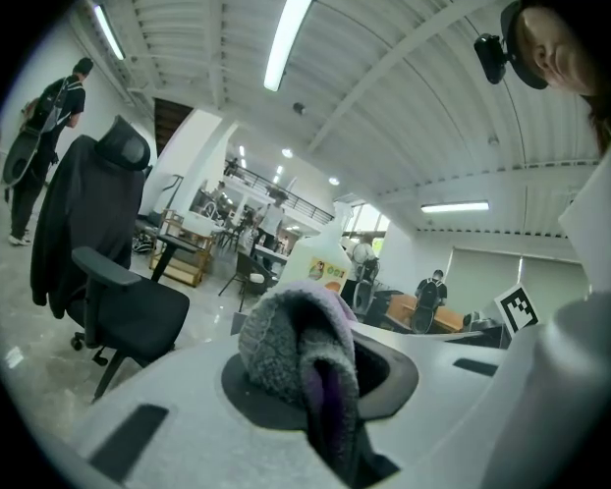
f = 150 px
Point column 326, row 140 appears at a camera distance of 7.7ft.
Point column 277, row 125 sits 7.6ft from the camera.
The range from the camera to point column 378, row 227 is 16.0ft.
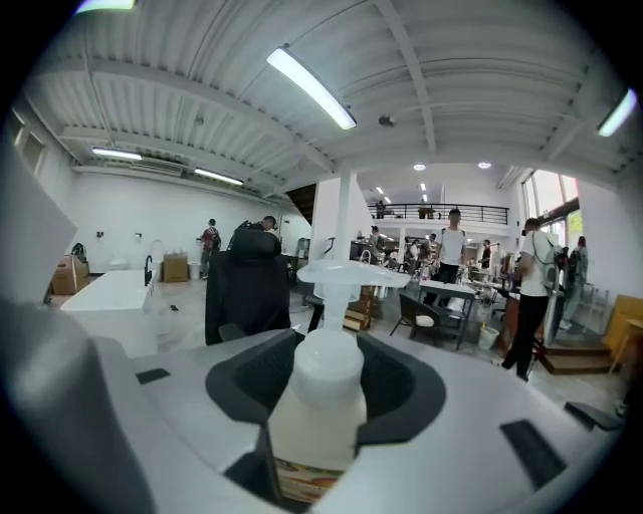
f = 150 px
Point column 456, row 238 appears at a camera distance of 5.8ft.
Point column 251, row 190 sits 14.7ft from the camera.
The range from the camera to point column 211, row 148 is 7.4ft.
